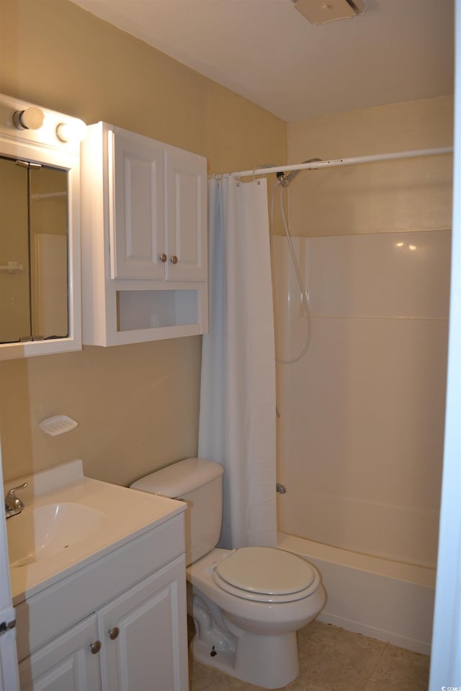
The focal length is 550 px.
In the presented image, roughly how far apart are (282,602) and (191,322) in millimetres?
1121

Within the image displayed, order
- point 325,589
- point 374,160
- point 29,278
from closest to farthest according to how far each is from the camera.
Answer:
point 29,278 < point 374,160 < point 325,589

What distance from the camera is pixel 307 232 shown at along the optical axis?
3.21 m

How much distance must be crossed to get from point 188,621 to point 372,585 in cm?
86

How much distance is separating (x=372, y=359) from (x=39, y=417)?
185 centimetres

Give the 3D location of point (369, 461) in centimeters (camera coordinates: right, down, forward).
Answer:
(76, 64, 304)

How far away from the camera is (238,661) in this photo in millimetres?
2236

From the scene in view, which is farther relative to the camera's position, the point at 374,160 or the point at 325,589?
the point at 325,589

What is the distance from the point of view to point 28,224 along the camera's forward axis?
64.7 inches

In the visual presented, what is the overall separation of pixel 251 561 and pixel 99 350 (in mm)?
1045

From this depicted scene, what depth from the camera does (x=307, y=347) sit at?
3193mm

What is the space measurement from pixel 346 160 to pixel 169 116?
2.50 ft

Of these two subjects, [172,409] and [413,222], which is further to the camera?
[413,222]

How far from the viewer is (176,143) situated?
2.37m

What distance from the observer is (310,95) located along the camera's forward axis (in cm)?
277

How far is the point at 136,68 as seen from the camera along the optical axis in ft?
7.00

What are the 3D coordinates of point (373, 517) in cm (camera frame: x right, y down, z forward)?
(79, 95, 304)

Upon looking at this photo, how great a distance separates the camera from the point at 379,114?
9.71 feet

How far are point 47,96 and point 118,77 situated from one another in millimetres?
377

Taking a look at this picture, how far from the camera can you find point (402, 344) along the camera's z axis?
115 inches

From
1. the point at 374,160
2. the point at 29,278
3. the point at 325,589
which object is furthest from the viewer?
the point at 325,589

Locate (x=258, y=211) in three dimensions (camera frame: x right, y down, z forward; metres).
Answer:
(0.12, -0.58, 2.39)
